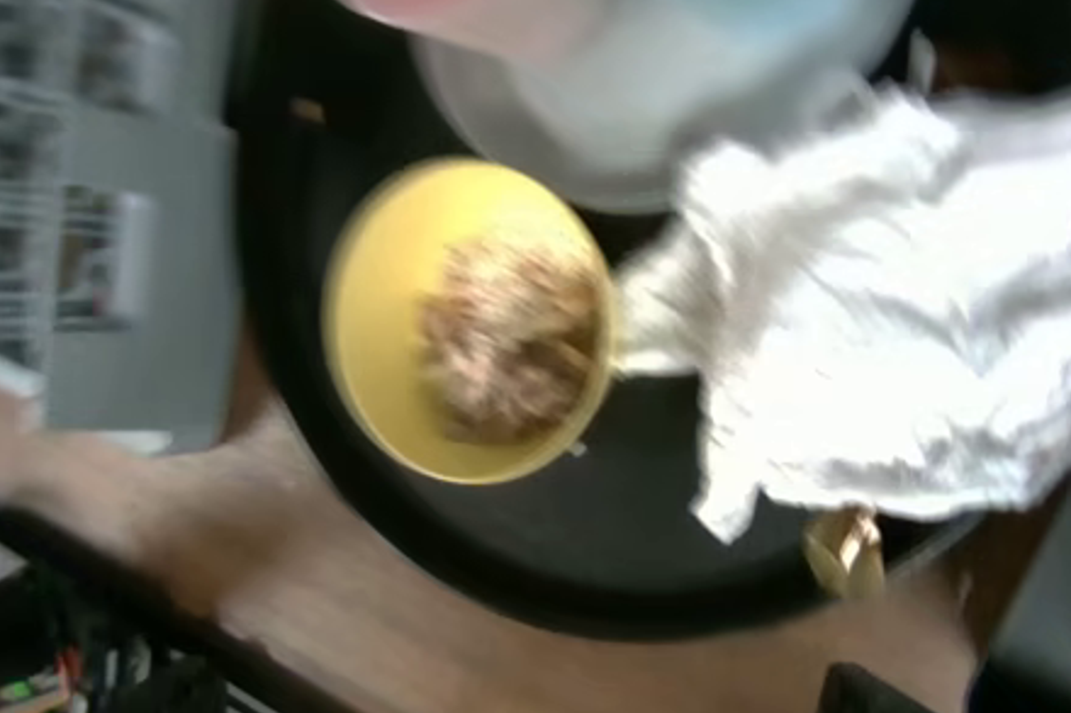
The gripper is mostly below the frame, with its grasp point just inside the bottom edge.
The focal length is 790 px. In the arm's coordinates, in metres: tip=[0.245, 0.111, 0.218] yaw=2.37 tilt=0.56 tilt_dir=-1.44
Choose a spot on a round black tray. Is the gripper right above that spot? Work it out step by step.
Round black tray: at (573, 546)
Where the gripper would land: (763, 476)
Offset right in the image ~ -0.085 m
Offset up in the image ~ -0.045 m
Image right, in the arm's axes = (cos(yaw), sin(yaw)) = (cos(2.37), sin(2.37)) = (-0.717, 0.697)
Image up, in the arm's axes = (-sin(yaw), cos(yaw)) = (-0.697, -0.717)
Move = offset right * image right + offset up * image up = -0.085 * (-0.717, 0.697) + (-0.045) * (-0.697, -0.717) = (0.092, -0.027) m
Goal = tip + move = (0.245, 0.111) + (0.092, -0.027) = (0.337, 0.084) m
Distance to move = sqrt(0.092**2 + (-0.027)**2) = 0.096 m
Lined up (within 0.02 m)? 0.096 >= 0.02, so no
